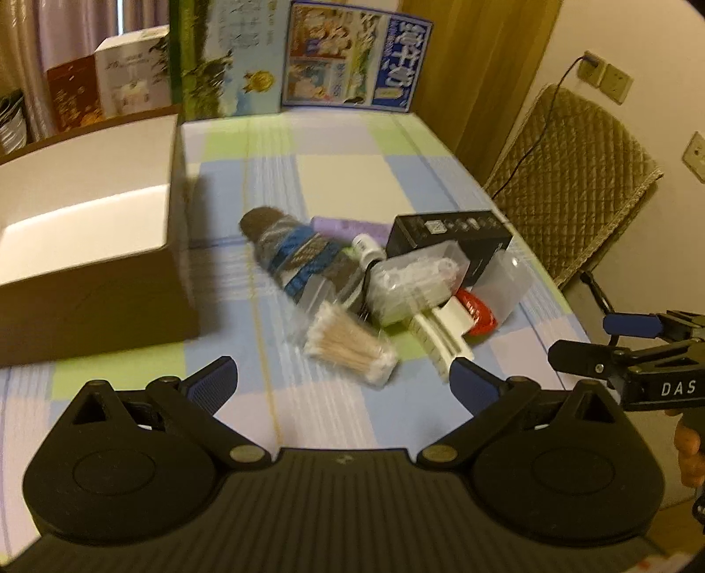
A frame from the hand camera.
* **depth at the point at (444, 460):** 2.3 inches
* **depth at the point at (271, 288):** 12.7 inches
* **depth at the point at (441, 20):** 22.4 inches
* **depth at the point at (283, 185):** 16.9 inches
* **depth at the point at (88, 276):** 6.7 inches
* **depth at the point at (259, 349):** 11.0 inches
